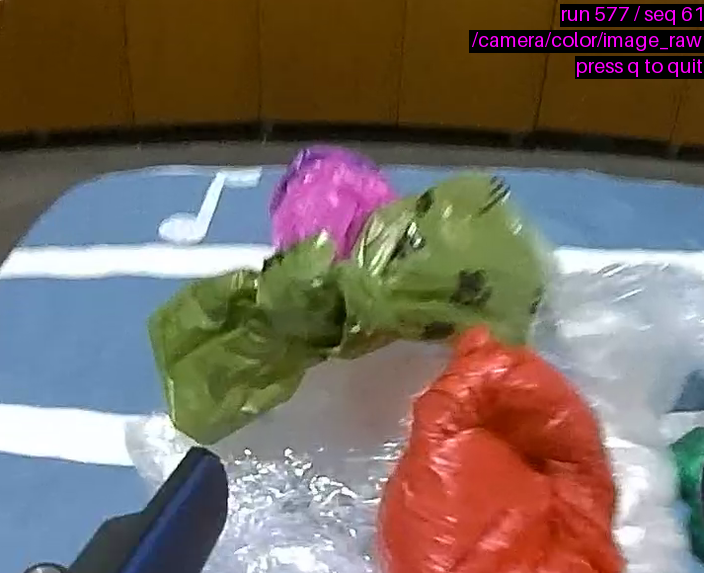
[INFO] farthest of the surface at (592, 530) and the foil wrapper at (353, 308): the foil wrapper at (353, 308)
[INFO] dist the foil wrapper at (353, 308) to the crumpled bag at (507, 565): 83 millimeters
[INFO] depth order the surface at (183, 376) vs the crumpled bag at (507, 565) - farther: the surface at (183, 376)
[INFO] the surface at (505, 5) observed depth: 1383 millimeters
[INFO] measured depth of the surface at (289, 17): 1445 millimeters
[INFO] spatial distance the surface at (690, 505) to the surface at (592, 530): 113 millimeters
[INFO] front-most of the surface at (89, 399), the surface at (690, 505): the surface at (690, 505)
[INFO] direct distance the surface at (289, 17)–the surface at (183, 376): 1441 millimeters
